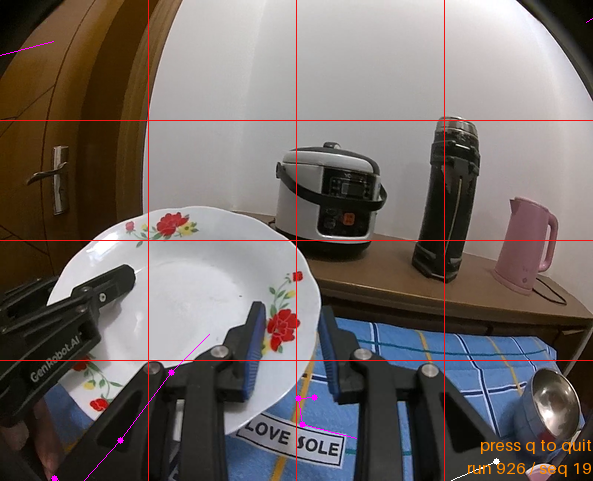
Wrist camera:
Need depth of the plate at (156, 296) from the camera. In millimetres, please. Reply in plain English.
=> That's 139 mm.
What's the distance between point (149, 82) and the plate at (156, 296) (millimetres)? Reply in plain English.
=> Straight line: 411 mm.
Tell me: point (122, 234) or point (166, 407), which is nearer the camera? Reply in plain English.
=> point (166, 407)
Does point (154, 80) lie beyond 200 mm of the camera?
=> Yes.
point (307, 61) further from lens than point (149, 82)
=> Yes.
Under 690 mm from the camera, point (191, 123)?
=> Yes.
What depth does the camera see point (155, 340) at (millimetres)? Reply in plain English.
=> 117 mm.
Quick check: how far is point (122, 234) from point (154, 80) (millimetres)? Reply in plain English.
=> Straight line: 363 mm.
